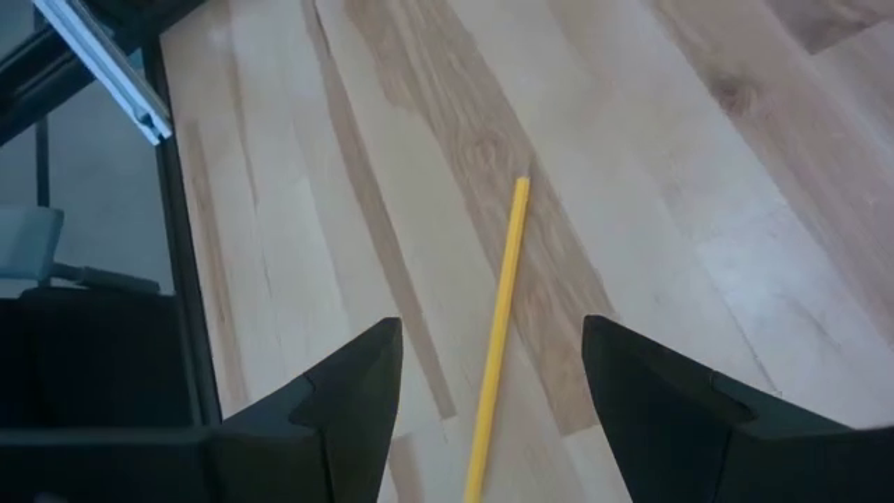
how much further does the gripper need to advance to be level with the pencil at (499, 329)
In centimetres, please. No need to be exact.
~10 centimetres
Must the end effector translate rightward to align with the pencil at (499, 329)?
Yes
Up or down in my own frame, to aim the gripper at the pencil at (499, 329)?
Down
